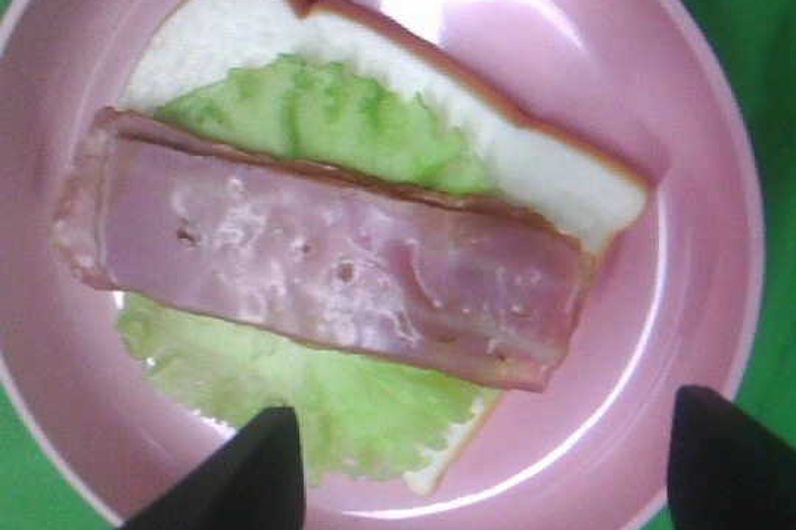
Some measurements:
Q: How far does the bacon extend at its longest, in centimetres?
A: Approximately 14.0 cm
Q: How far should the jaws open to grab the bacon, in centimetres?
A: Approximately 4.8 cm
Q: Find the distance between the plate at (565, 19) and the bacon at (322, 255). (Unit: centimetres)
A: Approximately 8.7 cm
